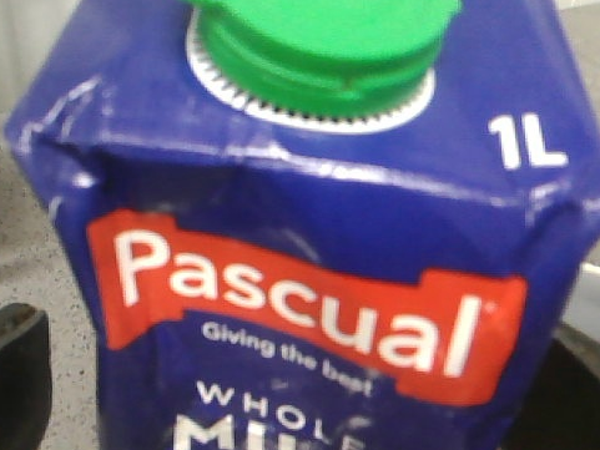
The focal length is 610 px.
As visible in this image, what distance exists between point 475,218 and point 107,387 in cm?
4.9

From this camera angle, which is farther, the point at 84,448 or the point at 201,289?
the point at 84,448

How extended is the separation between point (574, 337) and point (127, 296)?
70 mm

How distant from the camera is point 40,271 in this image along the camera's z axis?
0.299m

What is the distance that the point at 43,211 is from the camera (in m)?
0.333

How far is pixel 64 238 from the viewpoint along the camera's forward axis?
0.062 m

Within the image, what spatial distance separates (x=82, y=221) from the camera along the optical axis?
0.199ft

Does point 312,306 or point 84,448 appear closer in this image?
point 312,306

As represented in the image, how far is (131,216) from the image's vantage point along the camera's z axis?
0.061m

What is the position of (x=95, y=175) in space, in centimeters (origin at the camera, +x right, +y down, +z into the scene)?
(-2.0, -0.5, 5.8)

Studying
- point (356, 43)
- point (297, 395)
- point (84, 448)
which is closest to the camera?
point (356, 43)

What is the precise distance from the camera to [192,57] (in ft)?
0.202

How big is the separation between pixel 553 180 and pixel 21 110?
0.050m

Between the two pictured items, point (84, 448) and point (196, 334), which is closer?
point (196, 334)

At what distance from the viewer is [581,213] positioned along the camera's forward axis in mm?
56

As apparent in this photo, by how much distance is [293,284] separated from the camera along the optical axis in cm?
6.4

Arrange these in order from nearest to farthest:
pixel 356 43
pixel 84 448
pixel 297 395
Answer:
pixel 356 43 → pixel 297 395 → pixel 84 448

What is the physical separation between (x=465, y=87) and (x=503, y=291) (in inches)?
0.79

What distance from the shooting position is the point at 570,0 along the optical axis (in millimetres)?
724

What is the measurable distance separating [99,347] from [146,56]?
0.035 metres

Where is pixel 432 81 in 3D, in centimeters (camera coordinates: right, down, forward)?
(1.3, -1.4, 6.2)

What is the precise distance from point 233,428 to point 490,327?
0.118 ft

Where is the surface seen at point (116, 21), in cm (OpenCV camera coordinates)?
(-2.0, -2.2, 6.5)
